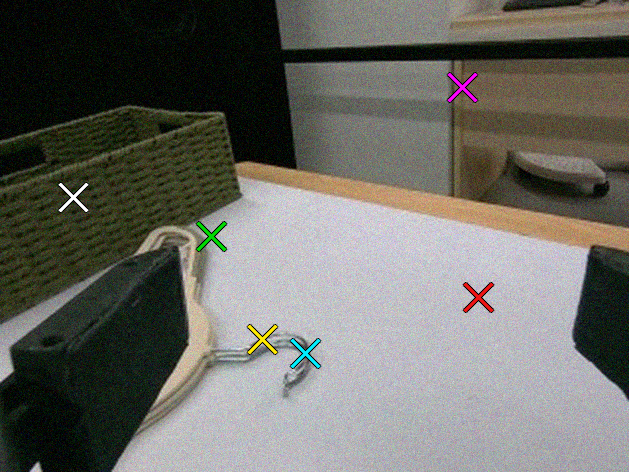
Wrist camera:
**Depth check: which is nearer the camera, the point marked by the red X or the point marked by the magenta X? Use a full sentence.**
Of the two, the point marked by the red X and the point marked by the magenta X, the one nearest the camera is the point marked by the red X.

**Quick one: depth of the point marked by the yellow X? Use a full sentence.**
From the viewpoint of this photo, the point marked by the yellow X is 35.7 cm away.

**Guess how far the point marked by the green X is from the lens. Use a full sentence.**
The point marked by the green X has a depth from the camera of 53.8 cm.

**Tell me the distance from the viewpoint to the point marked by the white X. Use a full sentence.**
The point marked by the white X appears at a camera distance of 46.3 cm.

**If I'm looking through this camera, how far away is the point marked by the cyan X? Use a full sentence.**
The point marked by the cyan X has a depth from the camera of 33.3 cm.

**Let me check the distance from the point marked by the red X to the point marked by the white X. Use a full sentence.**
Measured point to point, the point marked by the red X and the point marked by the white X are 41.8 cm apart.

